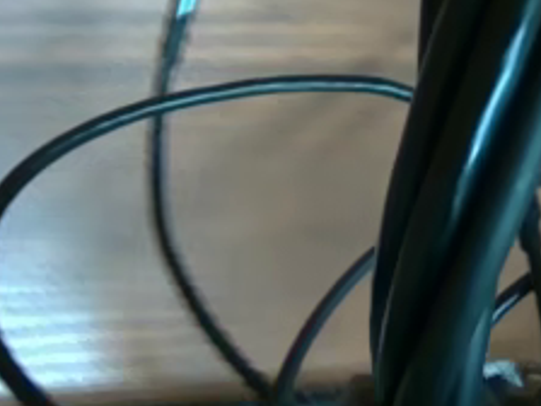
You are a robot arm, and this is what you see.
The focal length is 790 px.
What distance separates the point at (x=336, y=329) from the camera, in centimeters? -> 46 centimeters
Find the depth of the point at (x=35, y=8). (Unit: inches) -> 14 inches
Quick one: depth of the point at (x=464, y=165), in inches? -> 3 inches
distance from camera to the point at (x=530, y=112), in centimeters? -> 7 centimeters
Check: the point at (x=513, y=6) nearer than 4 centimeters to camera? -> no
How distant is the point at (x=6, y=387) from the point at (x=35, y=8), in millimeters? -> 173 millimeters
